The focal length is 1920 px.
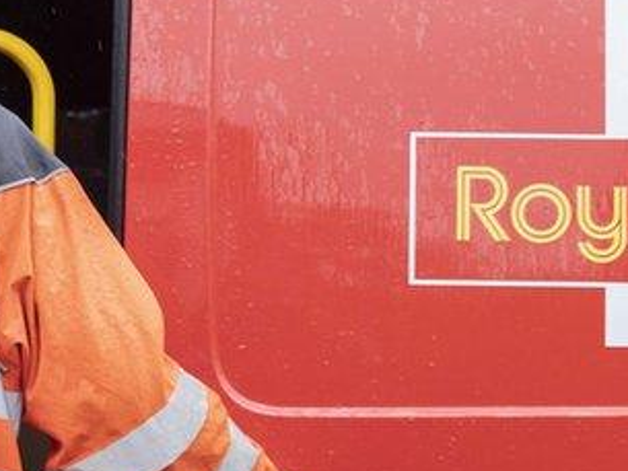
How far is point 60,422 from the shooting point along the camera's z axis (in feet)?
6.78

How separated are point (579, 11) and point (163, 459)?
2.47 feet

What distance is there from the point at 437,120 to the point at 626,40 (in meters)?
0.25

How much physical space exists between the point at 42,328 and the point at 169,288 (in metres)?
0.26

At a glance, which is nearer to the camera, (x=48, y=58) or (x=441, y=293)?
(x=441, y=293)

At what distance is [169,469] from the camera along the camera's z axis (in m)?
2.09

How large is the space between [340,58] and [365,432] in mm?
451

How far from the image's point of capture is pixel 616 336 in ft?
7.53

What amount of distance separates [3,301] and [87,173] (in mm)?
924

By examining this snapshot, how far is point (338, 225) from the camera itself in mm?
2286

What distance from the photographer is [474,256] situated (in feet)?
7.50

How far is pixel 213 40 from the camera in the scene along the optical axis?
231 cm

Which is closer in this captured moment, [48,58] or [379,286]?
[379,286]

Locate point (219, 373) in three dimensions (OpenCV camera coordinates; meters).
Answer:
(-0.11, 0.16, 2.29)

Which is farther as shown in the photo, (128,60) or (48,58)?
(48,58)

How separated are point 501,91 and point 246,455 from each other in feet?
1.78

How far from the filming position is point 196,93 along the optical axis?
2295 millimetres

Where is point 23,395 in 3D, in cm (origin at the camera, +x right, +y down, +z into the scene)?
(-32, 18, 212)

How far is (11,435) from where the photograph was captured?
2.09 m

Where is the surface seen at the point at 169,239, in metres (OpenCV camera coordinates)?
(-0.17, 0.00, 2.28)

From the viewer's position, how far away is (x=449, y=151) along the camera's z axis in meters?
2.30
